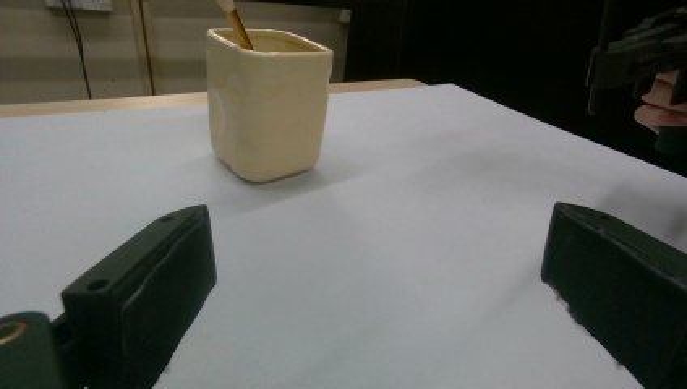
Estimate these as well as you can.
<question>teleop here, will the cup fit between the pads at 5.1 centimeters open? (yes/no)</question>
<answer>No</answer>
<question>For this image, determine the depth of the cup. Measure in cm.</question>
<answer>Its depth is about 26.2 centimeters.</answer>
